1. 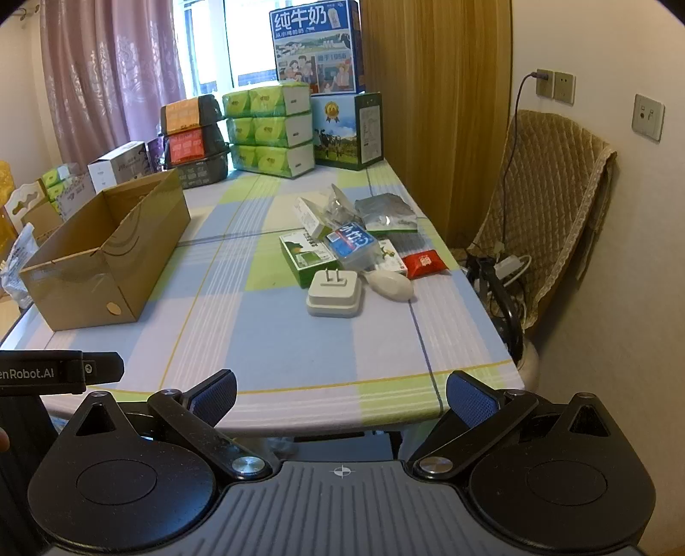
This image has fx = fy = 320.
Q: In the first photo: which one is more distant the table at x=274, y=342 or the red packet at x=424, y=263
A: The red packet.
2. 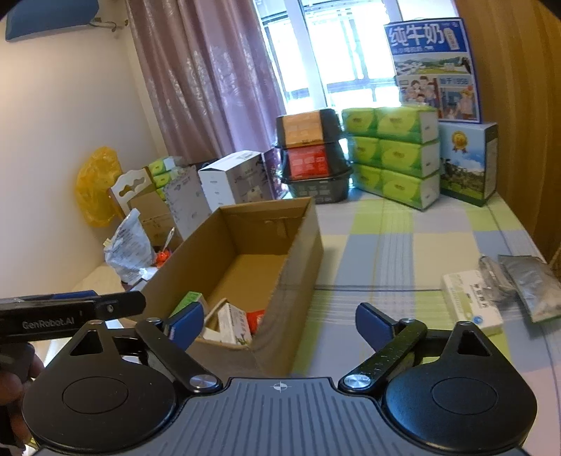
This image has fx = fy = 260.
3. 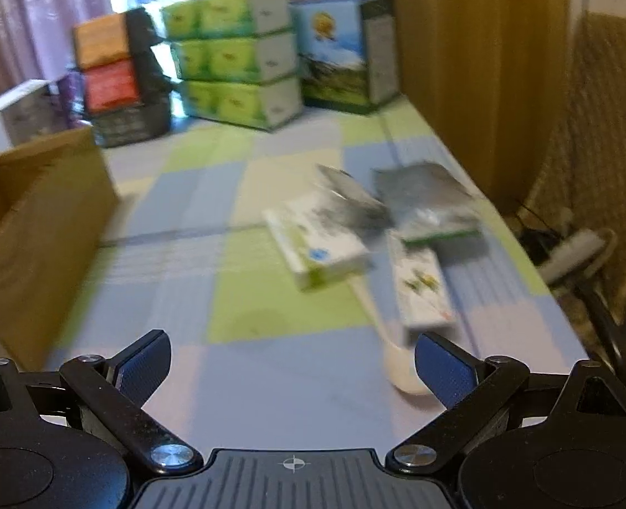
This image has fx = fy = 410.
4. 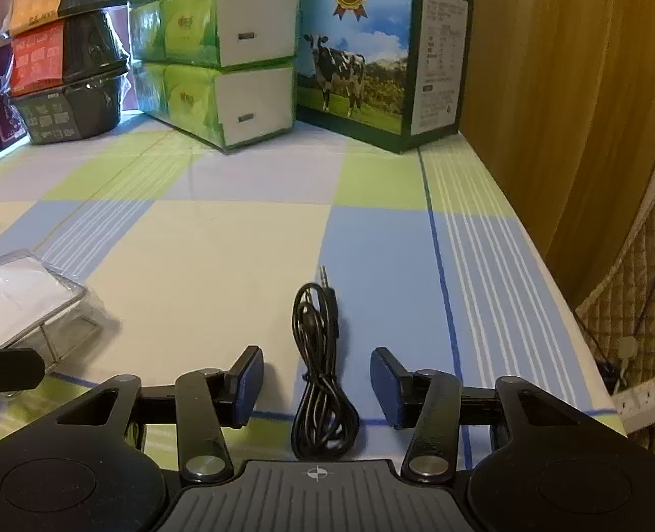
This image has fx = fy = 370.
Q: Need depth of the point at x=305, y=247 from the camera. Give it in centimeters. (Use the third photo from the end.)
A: About 40.6 centimeters.
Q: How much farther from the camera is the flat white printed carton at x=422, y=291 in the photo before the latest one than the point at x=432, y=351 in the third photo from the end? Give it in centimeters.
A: 25.5 centimeters.
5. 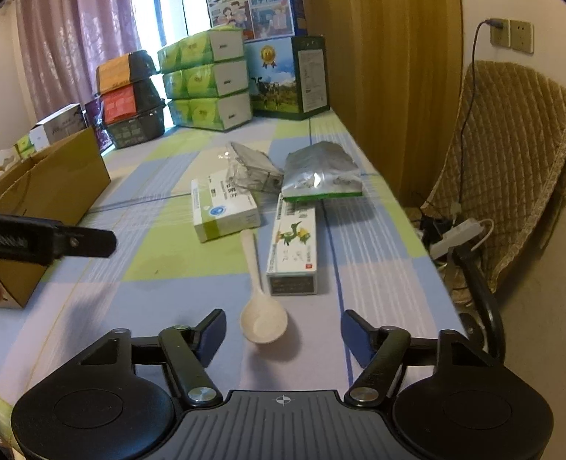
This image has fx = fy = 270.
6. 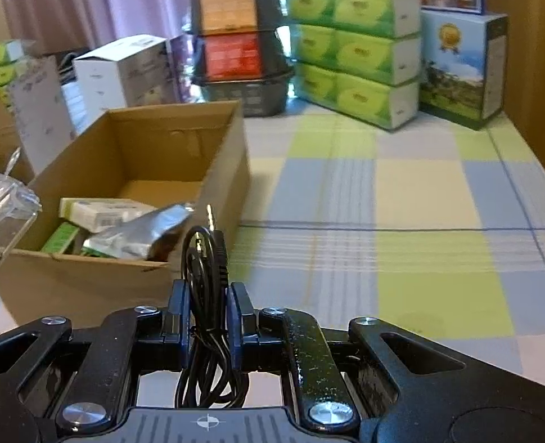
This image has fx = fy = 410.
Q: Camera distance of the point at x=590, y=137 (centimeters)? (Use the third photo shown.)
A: About 70.3 centimeters.
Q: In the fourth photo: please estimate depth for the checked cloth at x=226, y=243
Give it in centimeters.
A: About 24.3 centimeters.
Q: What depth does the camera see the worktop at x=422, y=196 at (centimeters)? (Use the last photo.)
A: About 57.1 centimeters.
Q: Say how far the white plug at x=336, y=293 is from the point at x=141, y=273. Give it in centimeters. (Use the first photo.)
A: About 31.0 centimeters.
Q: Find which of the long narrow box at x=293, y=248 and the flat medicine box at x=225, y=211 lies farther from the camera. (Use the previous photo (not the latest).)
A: The flat medicine box.
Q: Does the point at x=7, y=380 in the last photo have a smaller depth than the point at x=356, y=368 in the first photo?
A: Yes.
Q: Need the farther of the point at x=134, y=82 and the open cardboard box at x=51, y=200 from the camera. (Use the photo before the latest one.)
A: The point at x=134, y=82.
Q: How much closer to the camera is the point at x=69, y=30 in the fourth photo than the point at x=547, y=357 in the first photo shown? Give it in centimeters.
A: 54.3 centimeters.
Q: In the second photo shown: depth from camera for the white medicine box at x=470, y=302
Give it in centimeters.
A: About 30.5 centimeters.
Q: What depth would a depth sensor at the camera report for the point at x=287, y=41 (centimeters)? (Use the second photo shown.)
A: About 138.4 centimeters.
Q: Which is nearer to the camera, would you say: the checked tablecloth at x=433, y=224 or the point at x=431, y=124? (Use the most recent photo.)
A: The checked tablecloth at x=433, y=224.
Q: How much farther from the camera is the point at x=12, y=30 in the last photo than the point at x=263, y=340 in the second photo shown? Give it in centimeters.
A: 137.3 centimeters.
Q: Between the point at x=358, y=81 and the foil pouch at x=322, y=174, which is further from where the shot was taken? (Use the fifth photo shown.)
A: The point at x=358, y=81.
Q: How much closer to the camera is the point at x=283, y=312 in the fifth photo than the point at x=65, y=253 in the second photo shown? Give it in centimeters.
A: 103.2 centimeters.
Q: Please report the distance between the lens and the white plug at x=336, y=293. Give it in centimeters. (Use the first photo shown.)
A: About 37.9 centimeters.
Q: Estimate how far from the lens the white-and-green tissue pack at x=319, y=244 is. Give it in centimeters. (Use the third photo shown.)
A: About 40.2 centimeters.
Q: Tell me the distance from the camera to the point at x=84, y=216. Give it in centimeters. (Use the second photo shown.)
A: About 133.4 centimeters.
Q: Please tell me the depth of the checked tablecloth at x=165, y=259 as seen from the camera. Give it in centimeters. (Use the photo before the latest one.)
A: About 28.0 centimeters.
